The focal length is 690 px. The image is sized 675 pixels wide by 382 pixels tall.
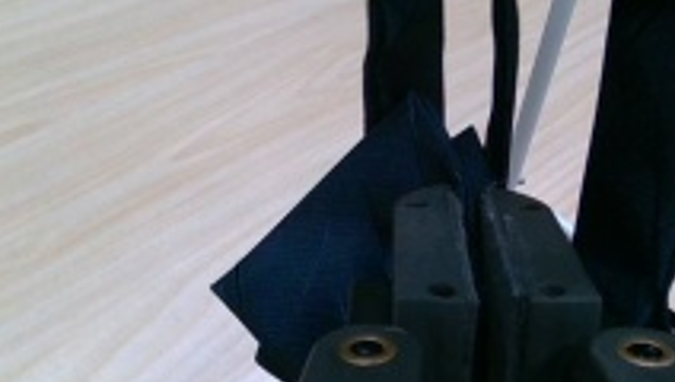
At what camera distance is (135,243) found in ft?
0.978

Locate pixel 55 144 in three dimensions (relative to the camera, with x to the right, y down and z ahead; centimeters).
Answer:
(-12.7, -2.0, 33.5)

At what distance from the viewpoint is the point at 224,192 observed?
31.9cm

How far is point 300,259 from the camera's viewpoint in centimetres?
12.3

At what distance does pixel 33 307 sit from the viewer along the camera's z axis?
0.906ft

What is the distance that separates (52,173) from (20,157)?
0.058 feet

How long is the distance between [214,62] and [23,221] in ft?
0.422

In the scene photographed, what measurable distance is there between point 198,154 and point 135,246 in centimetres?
5.8

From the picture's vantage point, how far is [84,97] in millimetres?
357

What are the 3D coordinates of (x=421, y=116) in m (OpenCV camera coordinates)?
(0.015, -0.013, 0.122)

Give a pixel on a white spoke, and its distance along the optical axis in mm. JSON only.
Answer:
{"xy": [552, 58], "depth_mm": 171}

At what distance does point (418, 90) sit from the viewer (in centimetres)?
12.7

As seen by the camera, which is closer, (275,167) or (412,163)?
(412,163)

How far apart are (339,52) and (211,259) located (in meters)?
0.152

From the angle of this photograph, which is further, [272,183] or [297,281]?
[272,183]

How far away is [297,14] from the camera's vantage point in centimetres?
41.3

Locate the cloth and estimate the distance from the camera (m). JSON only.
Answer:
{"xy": [326, 262], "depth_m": 0.122}

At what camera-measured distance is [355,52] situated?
15.40 inches

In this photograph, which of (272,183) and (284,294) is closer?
(284,294)
